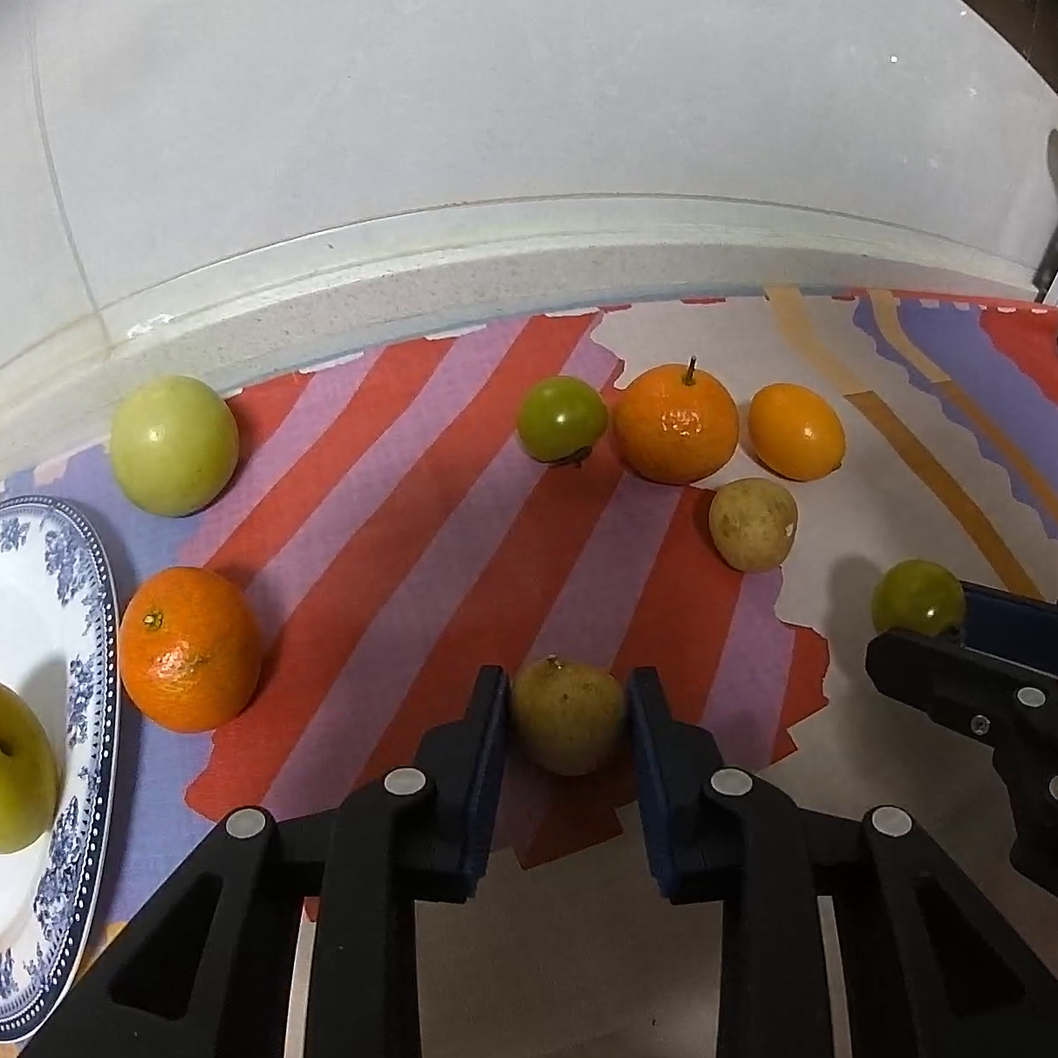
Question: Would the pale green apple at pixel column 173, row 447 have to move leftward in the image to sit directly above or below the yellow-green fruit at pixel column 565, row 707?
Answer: no

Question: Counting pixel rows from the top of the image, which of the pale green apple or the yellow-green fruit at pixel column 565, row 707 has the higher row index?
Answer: the yellow-green fruit

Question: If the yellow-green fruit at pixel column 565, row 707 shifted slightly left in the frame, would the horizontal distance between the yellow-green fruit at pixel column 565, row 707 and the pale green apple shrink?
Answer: yes

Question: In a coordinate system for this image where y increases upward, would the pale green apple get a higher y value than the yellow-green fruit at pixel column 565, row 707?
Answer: yes

